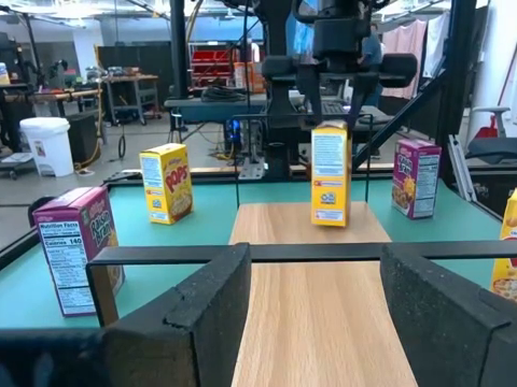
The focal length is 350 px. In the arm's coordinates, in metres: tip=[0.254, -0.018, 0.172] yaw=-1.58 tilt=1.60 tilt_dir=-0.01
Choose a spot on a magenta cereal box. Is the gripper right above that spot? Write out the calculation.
Magenta cereal box: at (74, 221)
Where the gripper would land: below the picture
Offset right in the picture ≈ -0.214 m
Offset up in the picture ≈ 0.210 m
Picture right, in the arm's axes = (cos(yaw), sin(yaw)) = (cos(-1.58), sin(-1.58)) = (-0.009, -1.000)
Picture up, in the arm's axes = (-sin(yaw), cos(yaw)) = (1.000, -0.009)
Move = offset right × picture right + offset up × picture up = -0.214 × (-0.009, -1.000) + 0.210 × (1.000, -0.009) = (0.212, 0.212) m
Goal = tip + move = (0.254, -0.018) + (0.212, 0.212) = (0.466, 0.194) m
Length of the move = √(0.212² + 0.212²) = 0.300 m
Lined up (within 0.02 m)? 0.300 ≥ 0.02, so no
